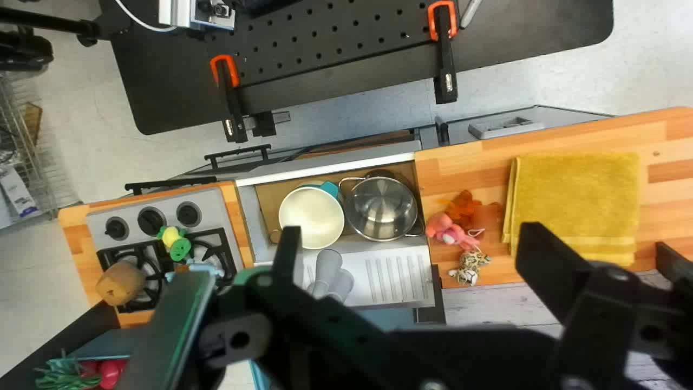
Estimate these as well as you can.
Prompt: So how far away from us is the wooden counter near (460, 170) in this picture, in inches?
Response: Looks like 25.3 inches.

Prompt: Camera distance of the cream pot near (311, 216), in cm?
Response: Roughly 80.0 centimeters from the viewpoint.

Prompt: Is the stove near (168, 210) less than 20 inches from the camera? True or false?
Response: False

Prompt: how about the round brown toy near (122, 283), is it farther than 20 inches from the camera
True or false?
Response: True

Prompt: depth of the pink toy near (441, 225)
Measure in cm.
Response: It's roughly 63.0 centimeters from the lens.

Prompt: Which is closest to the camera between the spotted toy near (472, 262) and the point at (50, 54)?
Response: the spotted toy near (472, 262)

